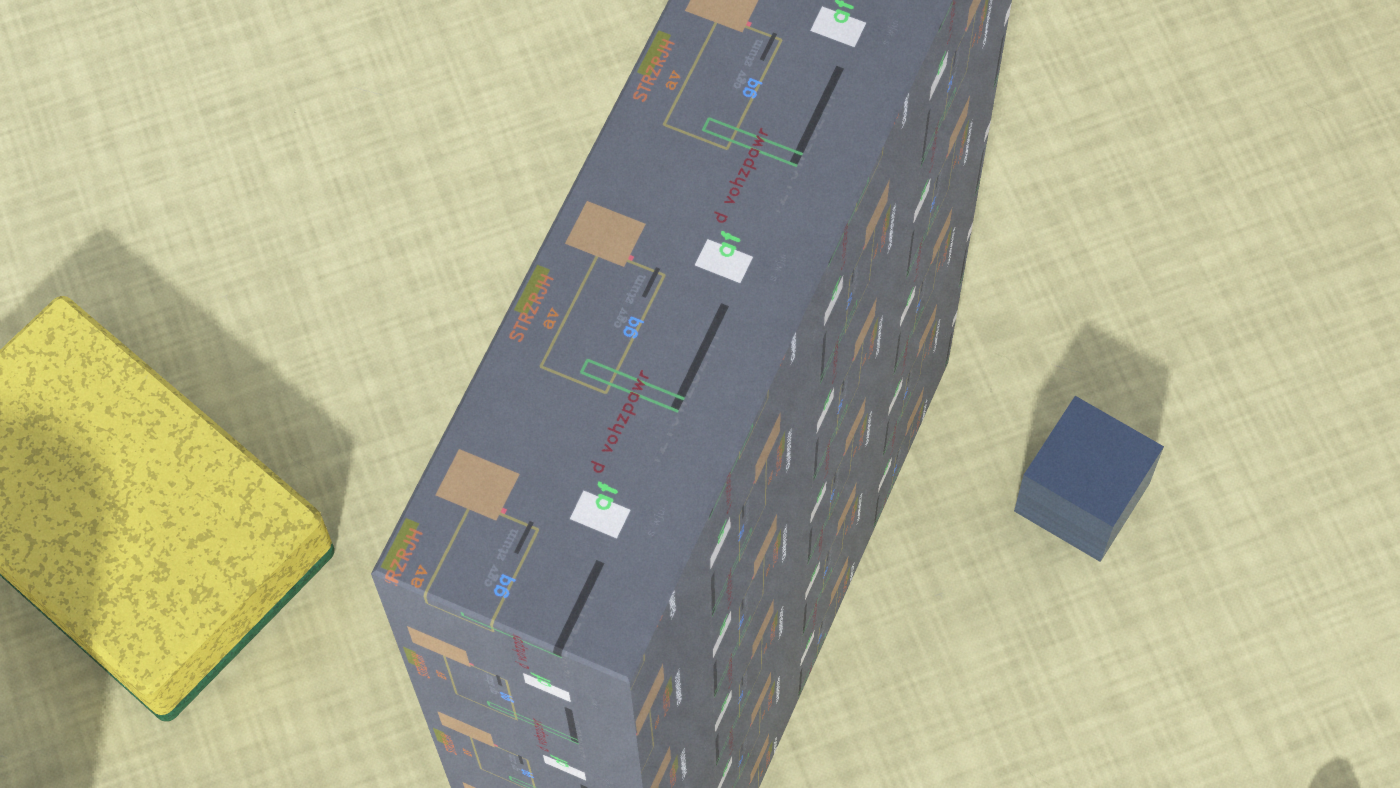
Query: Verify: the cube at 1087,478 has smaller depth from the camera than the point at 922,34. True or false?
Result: False.
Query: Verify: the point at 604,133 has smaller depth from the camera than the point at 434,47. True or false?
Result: True.
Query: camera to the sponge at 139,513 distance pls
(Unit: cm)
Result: 78.6 cm.
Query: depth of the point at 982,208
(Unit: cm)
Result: 85.6 cm.
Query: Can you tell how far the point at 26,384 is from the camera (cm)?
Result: 80.3 cm.
